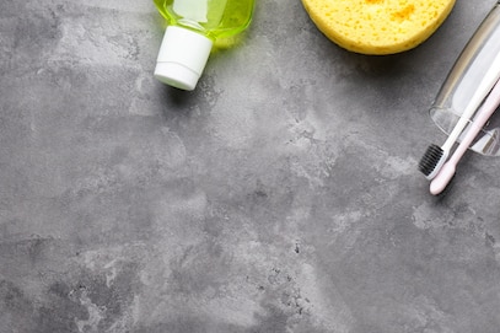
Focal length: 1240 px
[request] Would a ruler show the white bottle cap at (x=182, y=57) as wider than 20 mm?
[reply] yes
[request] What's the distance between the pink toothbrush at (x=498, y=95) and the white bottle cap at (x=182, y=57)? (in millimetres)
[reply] 241 mm
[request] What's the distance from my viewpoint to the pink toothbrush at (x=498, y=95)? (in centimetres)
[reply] 93.2 cm
